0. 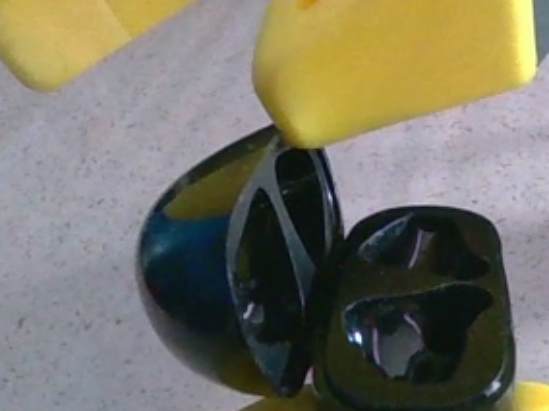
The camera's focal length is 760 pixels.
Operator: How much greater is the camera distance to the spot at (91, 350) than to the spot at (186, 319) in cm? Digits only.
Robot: 37.0
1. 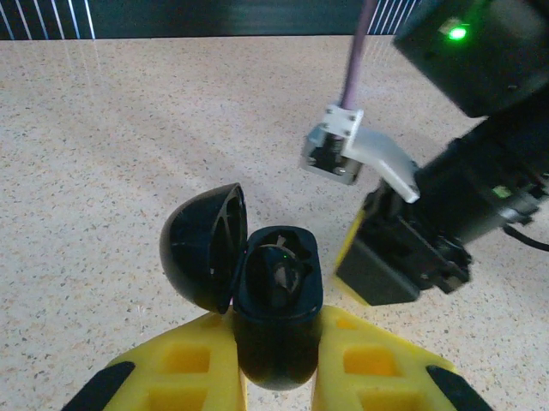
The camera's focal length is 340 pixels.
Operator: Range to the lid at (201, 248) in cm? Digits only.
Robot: 6.8
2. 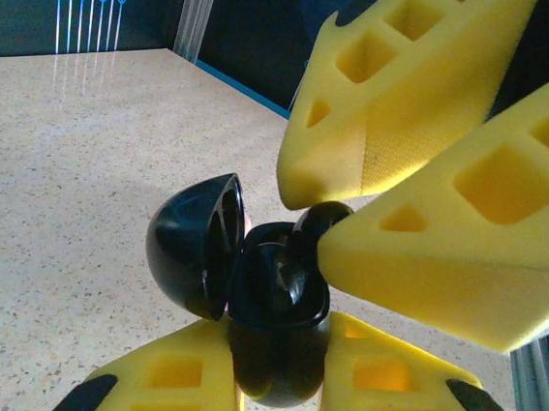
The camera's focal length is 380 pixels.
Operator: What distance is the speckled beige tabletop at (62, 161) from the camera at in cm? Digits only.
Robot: 37.2
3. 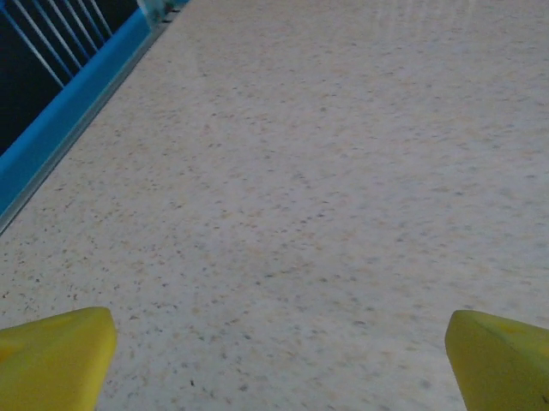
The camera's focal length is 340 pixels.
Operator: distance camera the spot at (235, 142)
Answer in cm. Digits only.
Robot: 28.3
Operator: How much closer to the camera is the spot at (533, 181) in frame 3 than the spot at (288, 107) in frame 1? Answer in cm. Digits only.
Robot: 22.2
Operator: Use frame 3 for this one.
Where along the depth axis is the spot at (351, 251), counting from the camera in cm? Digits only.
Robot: 21.1
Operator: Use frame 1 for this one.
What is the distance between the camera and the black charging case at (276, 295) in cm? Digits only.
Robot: 6.7
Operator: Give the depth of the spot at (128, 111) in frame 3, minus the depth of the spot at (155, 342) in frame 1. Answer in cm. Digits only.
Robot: 26.1
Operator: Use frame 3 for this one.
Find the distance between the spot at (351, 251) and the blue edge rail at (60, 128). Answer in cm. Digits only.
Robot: 35.5
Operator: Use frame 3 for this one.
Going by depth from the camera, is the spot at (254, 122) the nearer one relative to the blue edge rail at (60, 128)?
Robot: yes
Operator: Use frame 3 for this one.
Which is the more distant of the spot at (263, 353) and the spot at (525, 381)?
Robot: spot at (263, 353)
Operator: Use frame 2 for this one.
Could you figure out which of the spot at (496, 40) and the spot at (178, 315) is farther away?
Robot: spot at (178, 315)
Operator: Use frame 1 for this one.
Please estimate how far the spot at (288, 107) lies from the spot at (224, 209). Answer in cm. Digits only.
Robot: 38.8
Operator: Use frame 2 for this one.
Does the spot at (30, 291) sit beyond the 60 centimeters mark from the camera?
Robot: no
